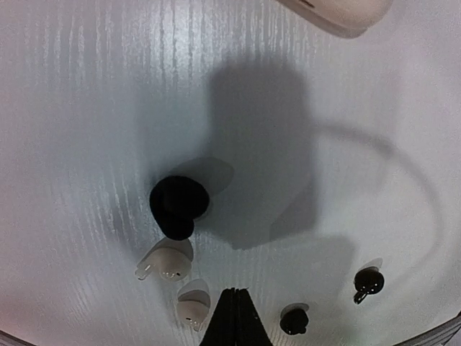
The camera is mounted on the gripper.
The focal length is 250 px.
the black earbud at <180, 200> physical width: 2.1 cm
depth of the black earbud at <180, 200>: 9.2 cm
